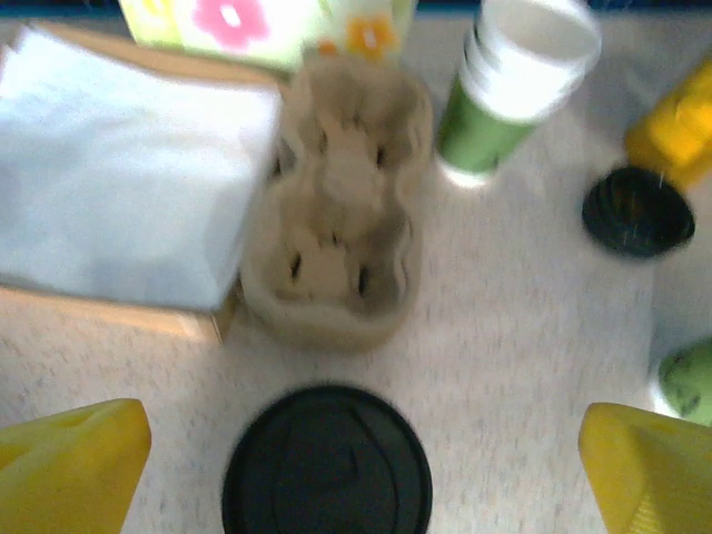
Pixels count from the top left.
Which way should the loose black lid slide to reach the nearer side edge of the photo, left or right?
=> Right
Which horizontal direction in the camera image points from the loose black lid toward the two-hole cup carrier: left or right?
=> Left
